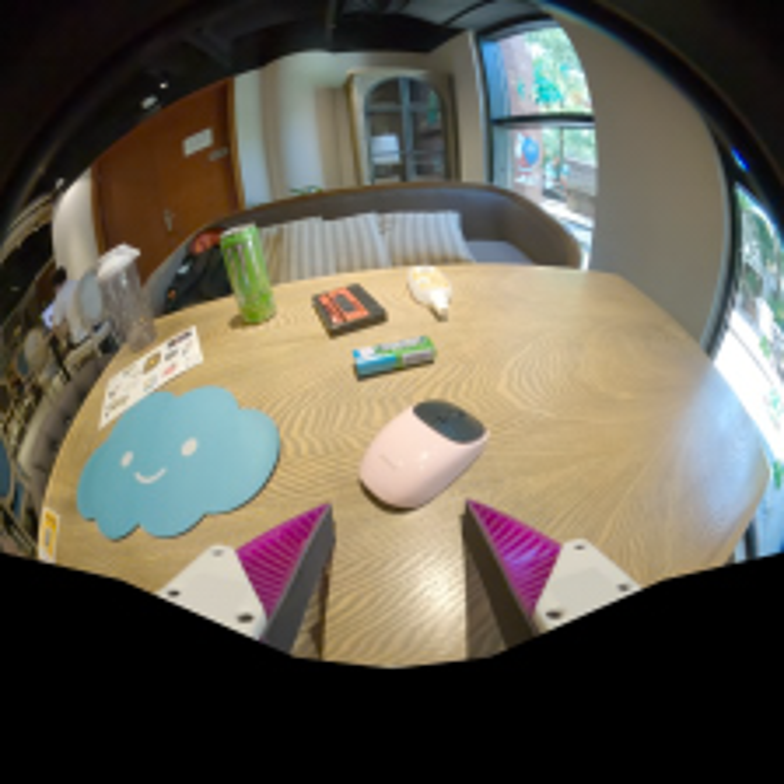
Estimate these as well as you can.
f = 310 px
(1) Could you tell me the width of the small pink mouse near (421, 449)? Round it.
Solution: 6 centimeters
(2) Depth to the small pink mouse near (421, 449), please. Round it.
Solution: 20 centimeters
